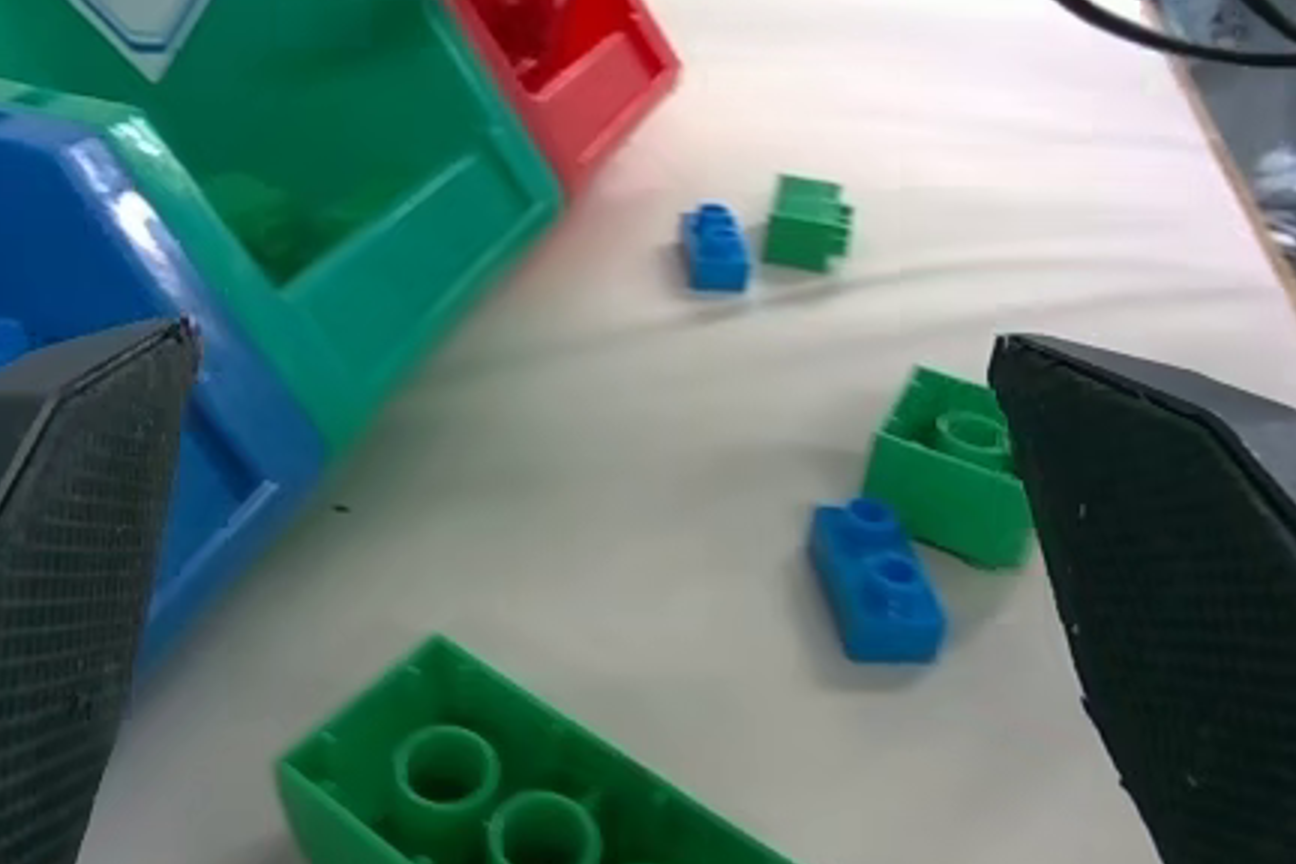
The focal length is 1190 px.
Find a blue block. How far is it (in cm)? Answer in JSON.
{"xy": [886, 604], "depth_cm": 20.4}
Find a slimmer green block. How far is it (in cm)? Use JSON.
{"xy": [511, 859], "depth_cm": 14.7}
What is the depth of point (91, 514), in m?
0.078
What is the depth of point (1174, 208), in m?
0.393
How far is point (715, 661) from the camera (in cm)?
20.4
